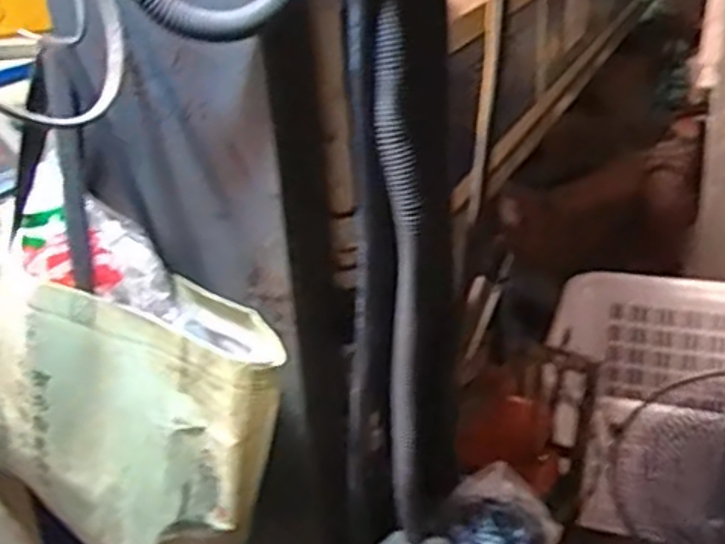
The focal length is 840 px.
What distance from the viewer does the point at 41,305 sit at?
0.60m

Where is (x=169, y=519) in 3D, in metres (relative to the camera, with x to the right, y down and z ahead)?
(-0.137, 0.175, 0.601)

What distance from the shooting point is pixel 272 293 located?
0.62 metres

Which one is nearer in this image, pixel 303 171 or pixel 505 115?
pixel 303 171

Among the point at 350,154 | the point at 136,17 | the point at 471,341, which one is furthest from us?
the point at 471,341

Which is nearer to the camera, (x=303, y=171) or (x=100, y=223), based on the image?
(x=100, y=223)

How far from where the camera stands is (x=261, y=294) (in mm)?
620

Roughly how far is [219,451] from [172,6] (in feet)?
0.98

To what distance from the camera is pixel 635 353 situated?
2395mm

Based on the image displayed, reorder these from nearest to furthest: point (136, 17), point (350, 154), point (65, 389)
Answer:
point (136, 17) < point (65, 389) < point (350, 154)

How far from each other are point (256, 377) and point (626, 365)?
2024 mm

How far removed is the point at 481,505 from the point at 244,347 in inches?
19.89

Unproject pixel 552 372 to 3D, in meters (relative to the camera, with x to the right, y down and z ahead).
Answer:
(0.406, 0.215, 1.815)

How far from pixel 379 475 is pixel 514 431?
1.19 meters

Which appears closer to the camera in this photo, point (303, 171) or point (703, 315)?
point (303, 171)

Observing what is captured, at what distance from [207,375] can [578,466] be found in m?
1.42

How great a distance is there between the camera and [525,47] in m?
2.36

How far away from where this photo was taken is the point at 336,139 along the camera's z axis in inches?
28.38

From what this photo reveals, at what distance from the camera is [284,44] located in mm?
673

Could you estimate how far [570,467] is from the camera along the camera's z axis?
1.81m

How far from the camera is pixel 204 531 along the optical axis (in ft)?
2.00

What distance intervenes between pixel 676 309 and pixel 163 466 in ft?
6.53

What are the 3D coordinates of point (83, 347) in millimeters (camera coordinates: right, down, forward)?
(-197, 53, 594)
